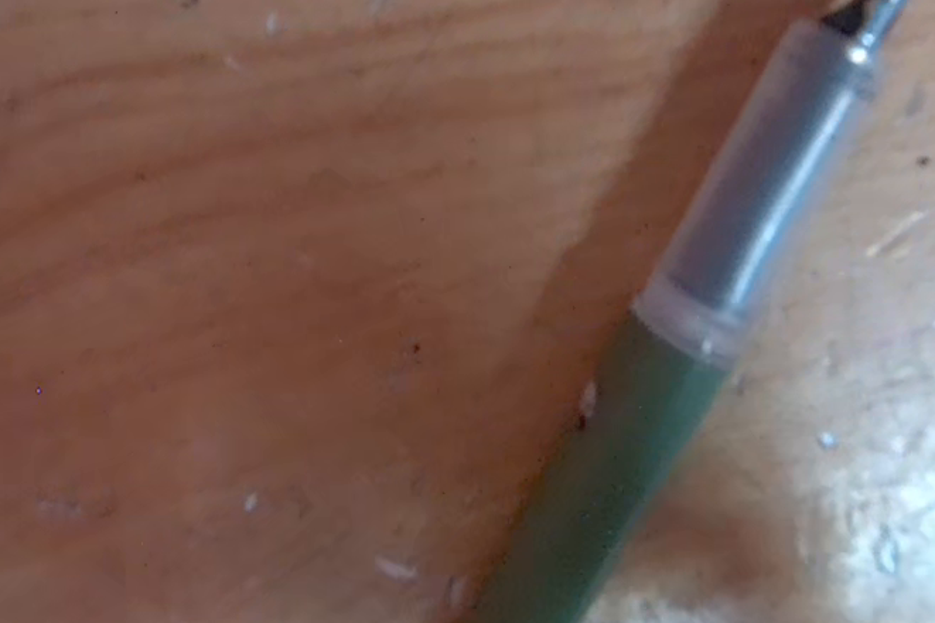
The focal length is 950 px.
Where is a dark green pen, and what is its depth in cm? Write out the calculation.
Position in the image: (599, 501)
Edges: (587, 385), (688, 445)
Span in the image = sqrt((688 - 587)^2 + (445 - 385)^2) = 117 px
True span ≈ 1.2 cm
Distance from the camera = focal length * true span / span in the image = 950 * 1.2 / 117 = 9.7 cm
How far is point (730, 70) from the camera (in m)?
0.097
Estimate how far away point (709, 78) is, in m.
0.097
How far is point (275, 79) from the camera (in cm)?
9.8
